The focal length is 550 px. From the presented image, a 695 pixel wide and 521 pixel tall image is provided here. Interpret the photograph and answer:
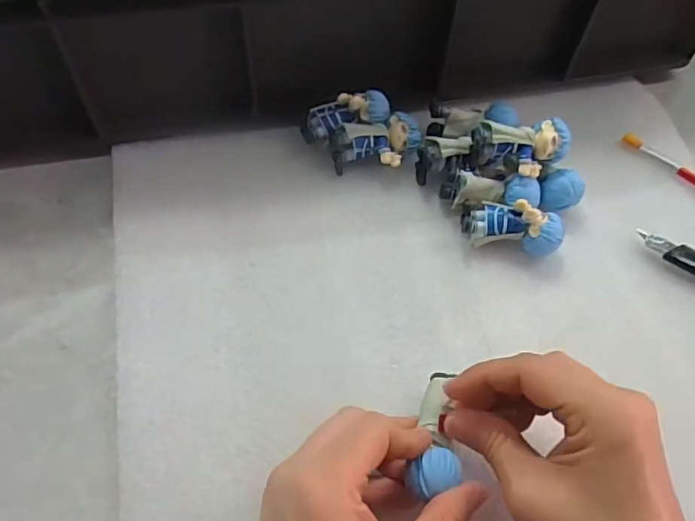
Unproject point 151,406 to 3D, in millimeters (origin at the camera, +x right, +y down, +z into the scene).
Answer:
(-99, 74, 281)

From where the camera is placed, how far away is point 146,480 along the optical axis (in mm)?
263

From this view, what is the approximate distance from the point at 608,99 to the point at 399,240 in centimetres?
22.6

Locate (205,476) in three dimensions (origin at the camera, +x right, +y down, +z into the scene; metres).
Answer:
(-0.069, 0.105, 0.269)

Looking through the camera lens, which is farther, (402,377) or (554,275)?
(554,275)

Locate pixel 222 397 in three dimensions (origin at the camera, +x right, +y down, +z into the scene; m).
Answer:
(-0.066, 0.072, 0.292)

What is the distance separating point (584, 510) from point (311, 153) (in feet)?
0.903

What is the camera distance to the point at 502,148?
1.148ft

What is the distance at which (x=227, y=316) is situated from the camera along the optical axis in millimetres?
317

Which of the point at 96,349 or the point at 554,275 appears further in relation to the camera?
the point at 554,275

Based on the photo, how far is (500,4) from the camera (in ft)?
1.401

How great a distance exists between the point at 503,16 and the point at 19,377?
411 millimetres

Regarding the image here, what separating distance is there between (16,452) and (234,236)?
162 millimetres

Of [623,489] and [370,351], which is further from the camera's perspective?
[370,351]

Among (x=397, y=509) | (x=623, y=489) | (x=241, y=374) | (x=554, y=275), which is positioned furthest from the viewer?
(x=554, y=275)

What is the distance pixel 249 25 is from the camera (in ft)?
1.096

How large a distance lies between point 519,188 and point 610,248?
72mm

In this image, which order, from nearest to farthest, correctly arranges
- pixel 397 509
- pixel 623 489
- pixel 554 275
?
pixel 623 489 < pixel 397 509 < pixel 554 275

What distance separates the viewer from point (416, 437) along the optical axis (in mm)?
246

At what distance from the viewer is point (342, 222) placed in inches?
14.16

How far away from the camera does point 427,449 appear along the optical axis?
0.819 feet

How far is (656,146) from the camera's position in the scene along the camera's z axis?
1.332ft

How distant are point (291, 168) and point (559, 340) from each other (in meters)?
0.206
